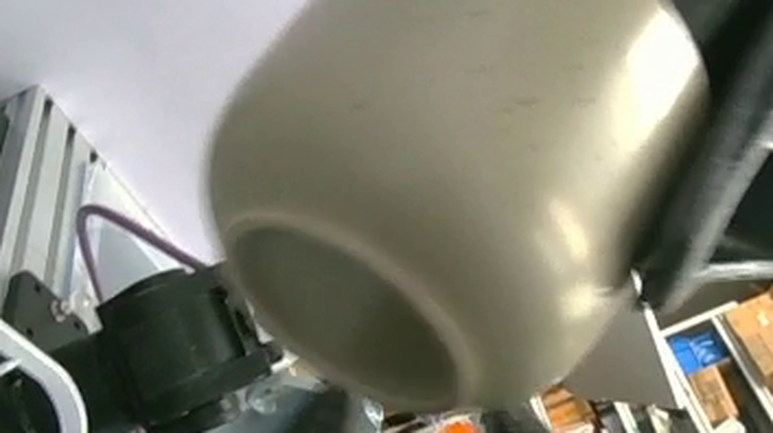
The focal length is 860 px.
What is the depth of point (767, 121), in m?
0.121
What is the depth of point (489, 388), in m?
0.119
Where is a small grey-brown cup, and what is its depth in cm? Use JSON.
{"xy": [445, 158], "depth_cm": 10.0}
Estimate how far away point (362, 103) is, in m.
0.102
